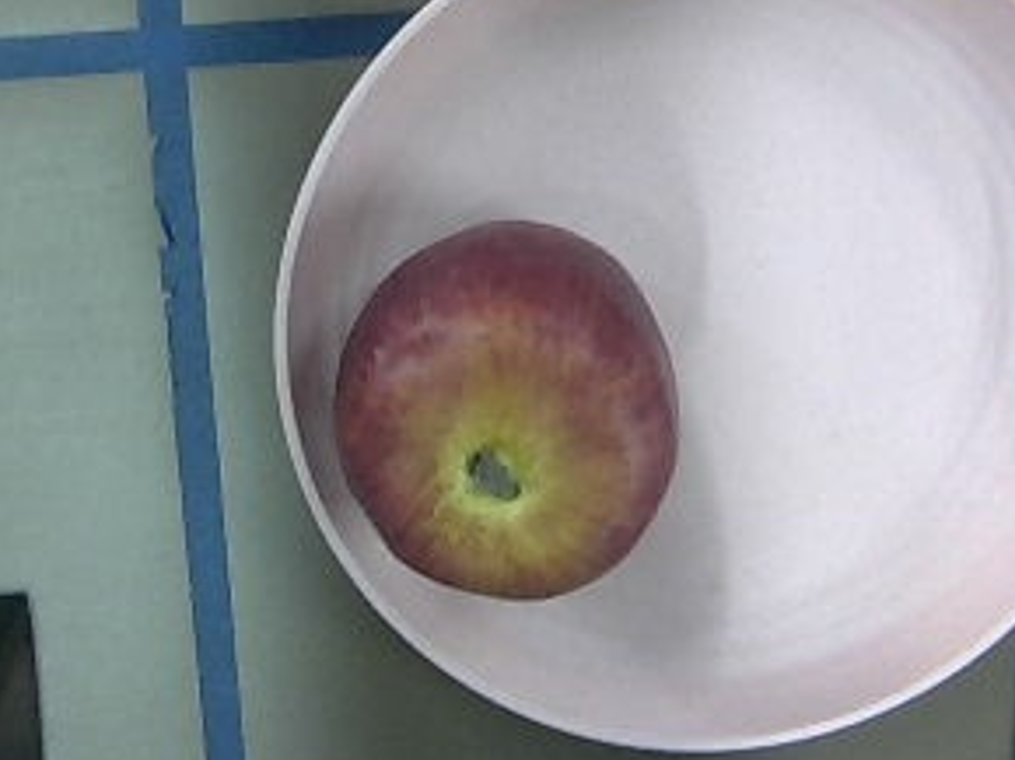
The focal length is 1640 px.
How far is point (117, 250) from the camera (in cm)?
38.5
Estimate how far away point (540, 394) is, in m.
0.314
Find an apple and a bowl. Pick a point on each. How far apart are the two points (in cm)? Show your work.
Apple: pixel (505, 425), depth ≈ 31.7 cm
Bowl: pixel (855, 169), depth ≈ 37.9 cm
Gap in the image plane ≈ 9.9 cm
Depth gap = 37.9 - 31.7 = 6.2 cm
Distance = sqrt(gap in the image plane^2 + depth gap^2) = sqrt(9.9^2 + 6.2^2) = 11.7 cm
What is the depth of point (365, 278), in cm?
37.6
